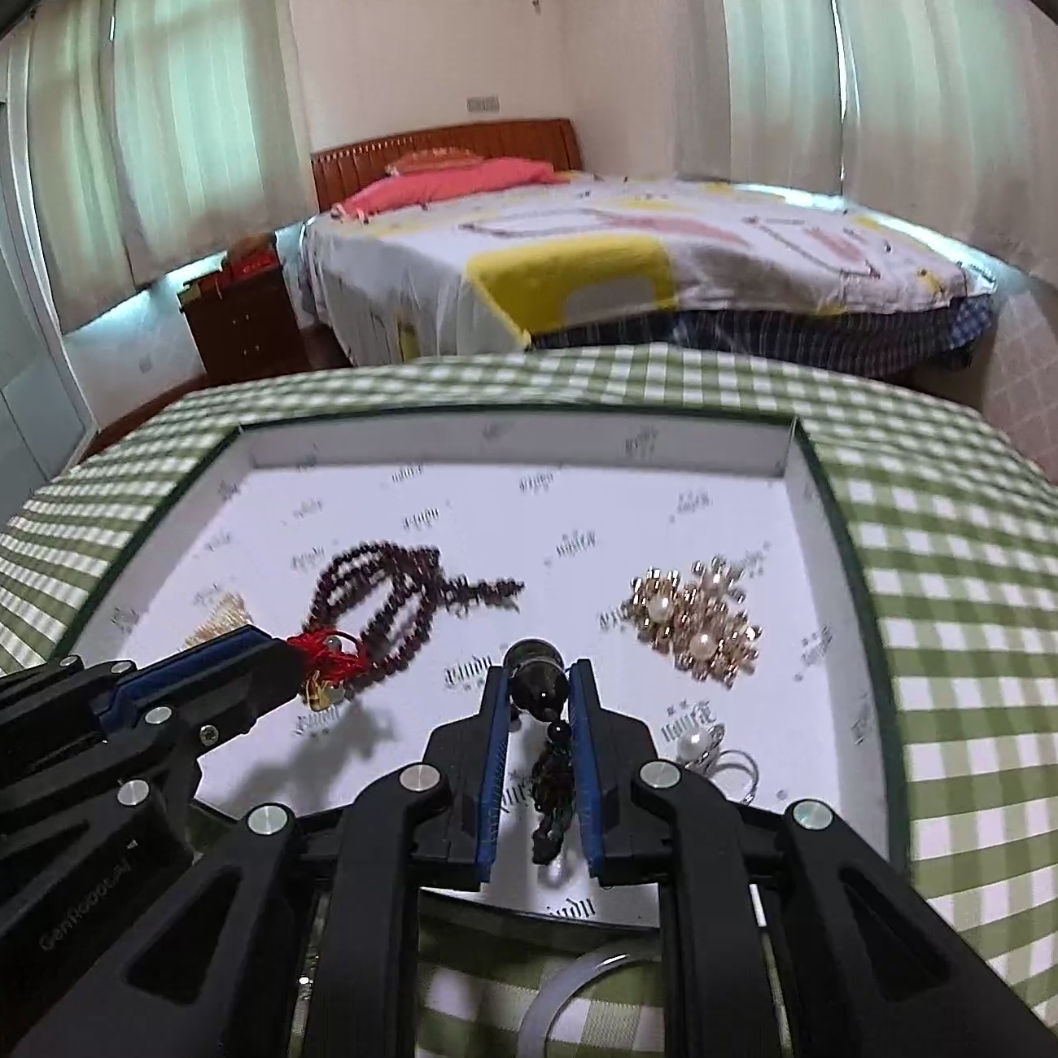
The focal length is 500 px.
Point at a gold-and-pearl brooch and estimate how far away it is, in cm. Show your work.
Location: (697, 620)
Edge pixels: (673, 662), (725, 559)
Size in pixels = √((725 - 673)² + (662 - 559)²) = 115 px
Real size ≈ 4.0 cm
Distance = focal length × real size / size in pixels = 500 × 4.0 / 115 = 17.4 cm
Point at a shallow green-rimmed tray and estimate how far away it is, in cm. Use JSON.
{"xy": [578, 543], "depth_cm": 21.1}
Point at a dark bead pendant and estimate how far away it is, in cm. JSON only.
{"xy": [536, 692], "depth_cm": 12.5}
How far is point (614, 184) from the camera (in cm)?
140.9
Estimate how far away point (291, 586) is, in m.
0.211
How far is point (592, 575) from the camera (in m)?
0.197
